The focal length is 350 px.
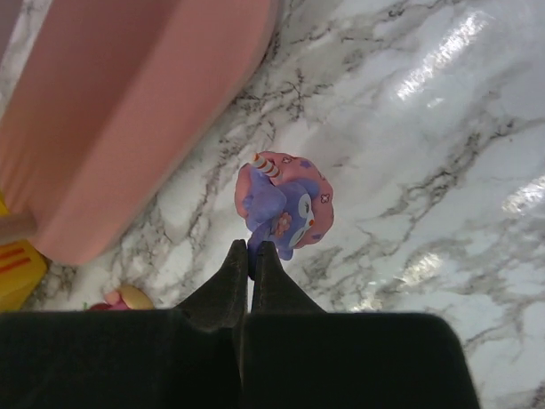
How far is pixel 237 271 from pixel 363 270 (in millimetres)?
186

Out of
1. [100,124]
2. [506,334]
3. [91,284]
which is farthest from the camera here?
[91,284]

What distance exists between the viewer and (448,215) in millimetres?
239

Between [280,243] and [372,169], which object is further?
[372,169]

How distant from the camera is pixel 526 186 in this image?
0.217 meters

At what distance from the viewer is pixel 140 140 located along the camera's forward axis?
11.53 inches

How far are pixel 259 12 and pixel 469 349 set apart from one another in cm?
28.0

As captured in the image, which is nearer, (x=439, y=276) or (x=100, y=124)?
(x=439, y=276)

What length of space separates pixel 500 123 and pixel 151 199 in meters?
0.293

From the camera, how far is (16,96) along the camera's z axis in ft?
1.116

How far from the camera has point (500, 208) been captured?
0.225 m

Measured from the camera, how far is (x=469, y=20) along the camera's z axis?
8.24 inches

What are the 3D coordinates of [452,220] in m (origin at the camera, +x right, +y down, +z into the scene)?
(0.123, 0.011, 0.239)

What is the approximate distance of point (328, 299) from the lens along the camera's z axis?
0.290 m

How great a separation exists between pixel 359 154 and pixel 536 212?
0.383 ft

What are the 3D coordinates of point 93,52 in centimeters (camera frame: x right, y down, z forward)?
(-14.9, -12.7, 28.8)

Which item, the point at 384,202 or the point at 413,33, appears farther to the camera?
the point at 384,202

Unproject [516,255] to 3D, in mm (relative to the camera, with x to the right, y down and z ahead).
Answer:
(161, 34, 227)

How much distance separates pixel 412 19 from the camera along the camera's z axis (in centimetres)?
22.1

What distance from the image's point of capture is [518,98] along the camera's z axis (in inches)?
8.20

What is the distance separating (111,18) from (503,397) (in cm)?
41.3

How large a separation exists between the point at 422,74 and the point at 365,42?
0.044 m

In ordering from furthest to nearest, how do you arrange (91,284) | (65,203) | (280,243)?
(91,284), (65,203), (280,243)
